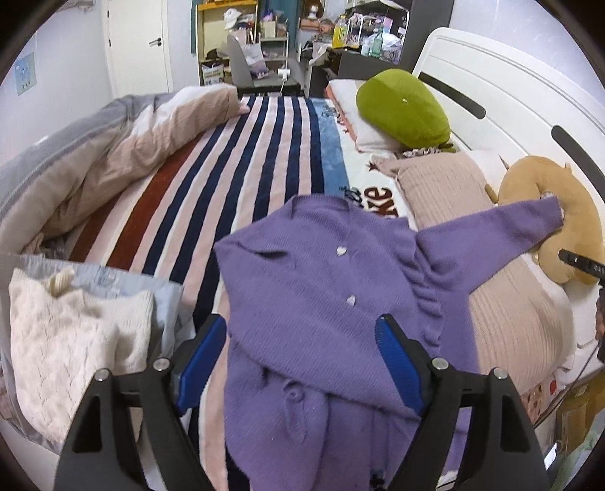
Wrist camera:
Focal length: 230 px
Input: How far is pixel (281, 338) away from the striped bed cover seen at (242, 159)? Say it as you would aloud.
Output: five hundred twenty-seven millimetres
Input: In the actual world, the purple knit cardigan seen at (317, 287) is how far from pixel (307, 187)? Say it as you would aloud.
Output: two hundred ninety-eight millimetres
Input: Give the pixel coordinates of a green cushion.
Output: (404, 110)
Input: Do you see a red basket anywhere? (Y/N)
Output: N
